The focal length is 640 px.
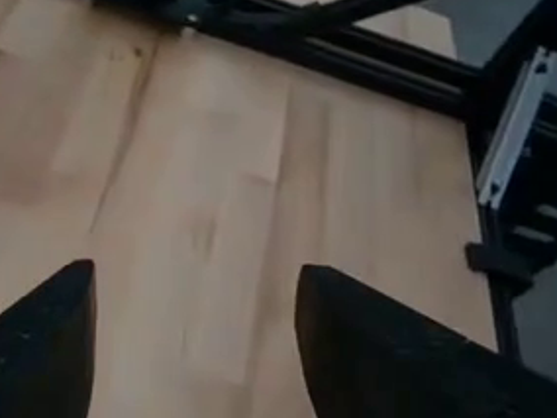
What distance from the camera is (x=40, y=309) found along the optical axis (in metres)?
0.081

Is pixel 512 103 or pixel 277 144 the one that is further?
pixel 512 103

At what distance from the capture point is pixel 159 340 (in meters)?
0.438

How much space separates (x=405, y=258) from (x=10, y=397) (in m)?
0.535

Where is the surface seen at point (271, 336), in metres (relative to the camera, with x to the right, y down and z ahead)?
(-0.007, 0.093, 0.478)

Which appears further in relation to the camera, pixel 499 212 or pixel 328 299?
pixel 499 212

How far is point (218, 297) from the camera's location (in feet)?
1.567

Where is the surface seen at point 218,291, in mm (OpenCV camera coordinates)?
(-46, 62, 481)

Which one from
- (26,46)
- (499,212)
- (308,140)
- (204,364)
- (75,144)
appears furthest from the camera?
(499,212)

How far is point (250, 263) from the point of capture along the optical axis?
0.507m

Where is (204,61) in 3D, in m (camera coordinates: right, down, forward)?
(-0.074, -0.146, 0.626)

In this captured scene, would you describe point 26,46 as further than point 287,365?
Yes

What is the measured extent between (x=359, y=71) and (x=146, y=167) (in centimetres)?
27.8

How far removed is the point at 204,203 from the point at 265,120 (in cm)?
12.6

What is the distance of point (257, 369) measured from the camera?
1.500 ft

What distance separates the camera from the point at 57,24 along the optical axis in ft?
1.892

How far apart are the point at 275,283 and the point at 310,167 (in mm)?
135

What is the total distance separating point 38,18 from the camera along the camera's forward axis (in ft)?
1.868

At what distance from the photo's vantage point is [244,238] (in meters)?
0.519

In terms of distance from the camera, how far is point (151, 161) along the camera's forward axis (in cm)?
52.5

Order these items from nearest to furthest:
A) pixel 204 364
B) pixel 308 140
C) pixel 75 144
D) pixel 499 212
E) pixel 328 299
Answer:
pixel 328 299, pixel 204 364, pixel 75 144, pixel 308 140, pixel 499 212

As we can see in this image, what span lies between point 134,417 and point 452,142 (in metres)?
0.449

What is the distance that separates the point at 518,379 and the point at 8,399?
5.3 cm
